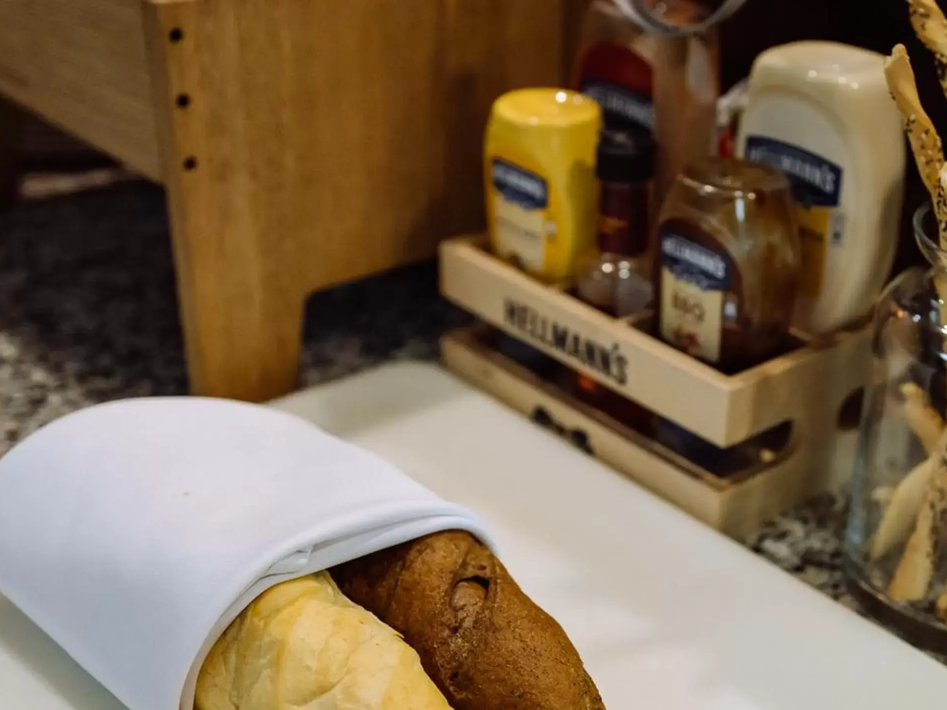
As for the wooden condiment crate and the wrapped bread in cloth at (247, 607), the farther away is the wooden condiment crate.
distance from the wrapped bread in cloth at (247, 607) to the wooden condiment crate at (668, 387) is roughly 9.6 inches
